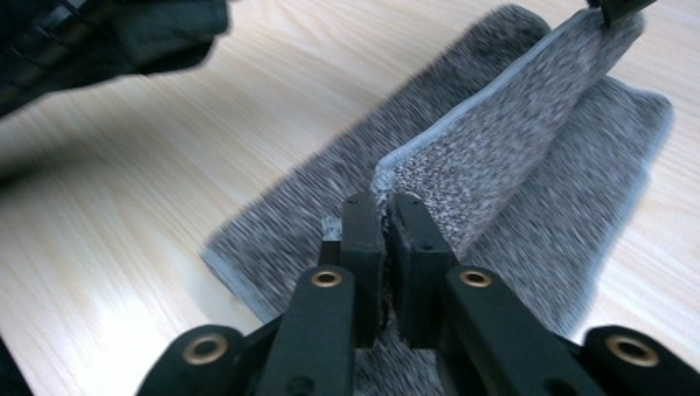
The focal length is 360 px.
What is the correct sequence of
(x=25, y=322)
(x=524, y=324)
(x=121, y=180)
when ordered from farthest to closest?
(x=121, y=180) > (x=25, y=322) > (x=524, y=324)

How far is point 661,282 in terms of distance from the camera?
16.8 centimetres

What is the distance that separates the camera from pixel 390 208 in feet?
0.348

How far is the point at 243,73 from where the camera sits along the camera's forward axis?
0.250 metres

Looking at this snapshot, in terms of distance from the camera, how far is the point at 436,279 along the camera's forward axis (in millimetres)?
77

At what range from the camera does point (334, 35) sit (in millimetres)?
279

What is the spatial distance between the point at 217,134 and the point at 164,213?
0.059 m

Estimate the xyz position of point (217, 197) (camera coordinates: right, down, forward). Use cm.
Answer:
(-7.0, 0.0, 18.9)

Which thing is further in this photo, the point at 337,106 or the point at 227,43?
the point at 227,43

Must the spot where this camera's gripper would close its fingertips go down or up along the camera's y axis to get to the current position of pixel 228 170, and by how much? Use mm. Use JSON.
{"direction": "up", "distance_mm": 22}

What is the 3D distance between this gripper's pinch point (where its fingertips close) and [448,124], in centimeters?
6.0

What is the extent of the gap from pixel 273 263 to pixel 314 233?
0.024 m

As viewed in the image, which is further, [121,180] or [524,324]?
[121,180]

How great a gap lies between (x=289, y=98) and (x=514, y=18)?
16.3cm

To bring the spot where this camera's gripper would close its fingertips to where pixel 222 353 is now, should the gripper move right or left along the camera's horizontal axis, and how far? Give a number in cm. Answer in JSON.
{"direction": "left", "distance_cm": 2.9}

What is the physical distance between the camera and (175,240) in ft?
0.572

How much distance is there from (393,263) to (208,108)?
18.7 centimetres

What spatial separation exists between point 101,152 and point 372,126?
6.24 inches

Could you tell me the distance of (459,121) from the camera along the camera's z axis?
0.149 metres

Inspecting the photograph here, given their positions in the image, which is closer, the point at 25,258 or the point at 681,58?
the point at 25,258

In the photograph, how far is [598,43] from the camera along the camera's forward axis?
199 mm

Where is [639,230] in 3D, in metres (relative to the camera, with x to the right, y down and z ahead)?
(0.150, 0.017, 0.184)

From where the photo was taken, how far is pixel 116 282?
16.1 cm

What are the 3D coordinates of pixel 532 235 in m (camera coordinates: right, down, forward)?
(0.091, 0.019, 0.177)

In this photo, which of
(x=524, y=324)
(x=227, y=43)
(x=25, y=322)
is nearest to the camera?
(x=524, y=324)

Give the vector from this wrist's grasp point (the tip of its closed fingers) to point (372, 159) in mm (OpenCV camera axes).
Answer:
(4, -28, 92)

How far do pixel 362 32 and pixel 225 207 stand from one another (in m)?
0.183
